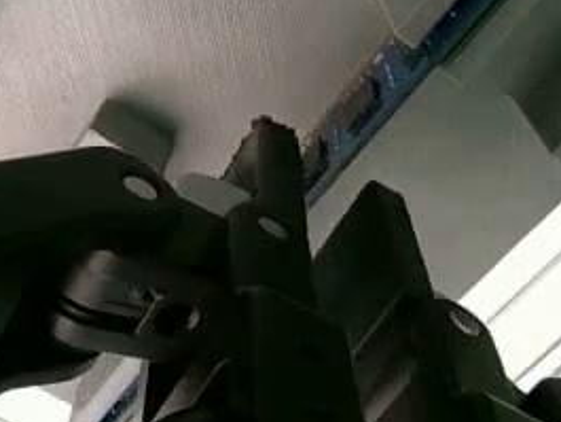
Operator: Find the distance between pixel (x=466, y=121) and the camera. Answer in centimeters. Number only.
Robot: 17.2
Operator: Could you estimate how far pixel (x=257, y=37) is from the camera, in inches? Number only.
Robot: 6.4
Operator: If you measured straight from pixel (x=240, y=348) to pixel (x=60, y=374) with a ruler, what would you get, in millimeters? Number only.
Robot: 28
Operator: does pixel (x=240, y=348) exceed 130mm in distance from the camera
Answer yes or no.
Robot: no
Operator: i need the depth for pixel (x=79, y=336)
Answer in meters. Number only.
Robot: 0.109
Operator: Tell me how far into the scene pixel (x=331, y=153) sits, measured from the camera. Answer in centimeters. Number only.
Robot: 15.5
